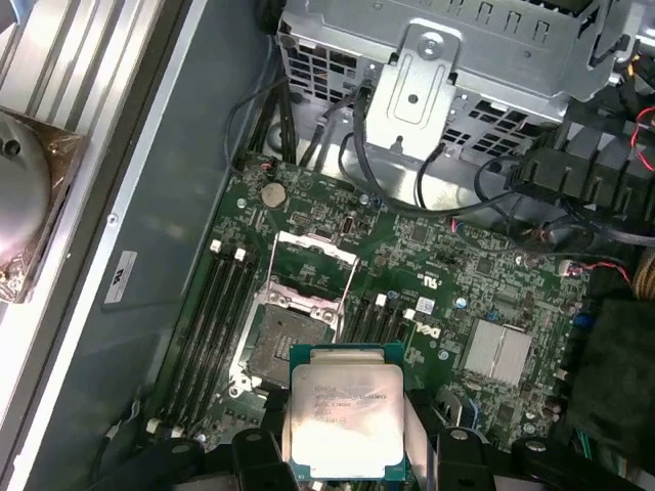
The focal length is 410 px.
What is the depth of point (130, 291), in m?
0.237
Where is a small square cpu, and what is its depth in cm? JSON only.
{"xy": [346, 411], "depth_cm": 15.2}
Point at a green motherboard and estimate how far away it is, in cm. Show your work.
Location: (481, 319)
Opposite edges: (191, 285), (545, 405)
Size in the image = sqrt((545 - 191)^2 + (405 - 285)^2) = 374 px
Physical size: about 29.9 cm
Depth = focal length * physical size / size in the image = 410 * 29.9 / 374 = 32.8 cm
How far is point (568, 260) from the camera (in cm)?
32.1
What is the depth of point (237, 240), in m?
0.333
